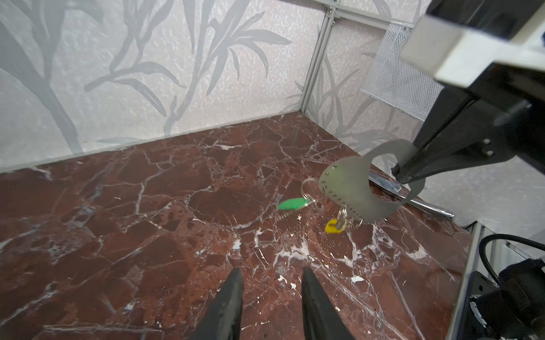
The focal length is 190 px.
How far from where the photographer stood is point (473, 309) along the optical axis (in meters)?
0.364

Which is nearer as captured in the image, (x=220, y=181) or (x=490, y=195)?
(x=220, y=181)

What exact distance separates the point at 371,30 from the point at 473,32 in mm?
725

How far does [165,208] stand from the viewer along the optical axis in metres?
0.396

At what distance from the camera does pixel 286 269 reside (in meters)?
0.358

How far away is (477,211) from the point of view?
571mm

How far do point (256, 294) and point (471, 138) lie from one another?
328mm

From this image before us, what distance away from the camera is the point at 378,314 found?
338mm

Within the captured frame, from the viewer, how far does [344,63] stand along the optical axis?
0.741 meters

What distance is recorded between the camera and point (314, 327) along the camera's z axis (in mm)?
66

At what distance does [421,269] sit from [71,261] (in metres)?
0.658

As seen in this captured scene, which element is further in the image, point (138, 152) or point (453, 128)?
point (138, 152)

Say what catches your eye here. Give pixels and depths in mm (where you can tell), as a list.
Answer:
- keyring (351, 189)
- yellow tag (331, 227)
- silvery metal rod (427, 206): 545 mm
- green tag (291, 203): 459 mm

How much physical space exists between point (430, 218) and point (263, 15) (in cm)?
74.3

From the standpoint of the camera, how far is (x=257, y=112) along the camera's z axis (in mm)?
778

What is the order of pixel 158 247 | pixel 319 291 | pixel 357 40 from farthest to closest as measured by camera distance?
pixel 357 40, pixel 158 247, pixel 319 291

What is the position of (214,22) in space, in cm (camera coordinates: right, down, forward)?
(-15.1, -36.2, 50.5)

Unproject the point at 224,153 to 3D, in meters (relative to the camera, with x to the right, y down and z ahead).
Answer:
(-0.138, -0.044, 0.557)
